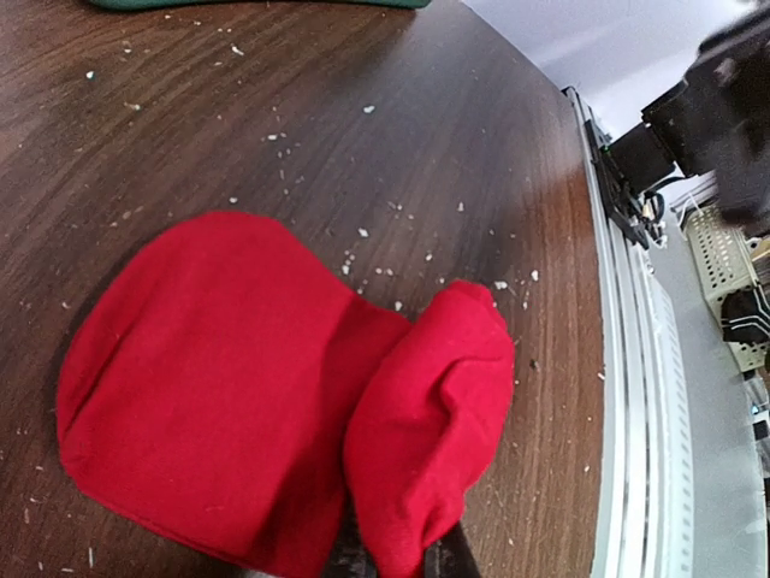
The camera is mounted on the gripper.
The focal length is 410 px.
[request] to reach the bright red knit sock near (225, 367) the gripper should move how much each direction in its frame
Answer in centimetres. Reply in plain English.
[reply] 4.0 cm to the left, 3.7 cm up and 0.8 cm forward, relative to the hand.
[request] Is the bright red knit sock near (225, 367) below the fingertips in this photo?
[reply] No.
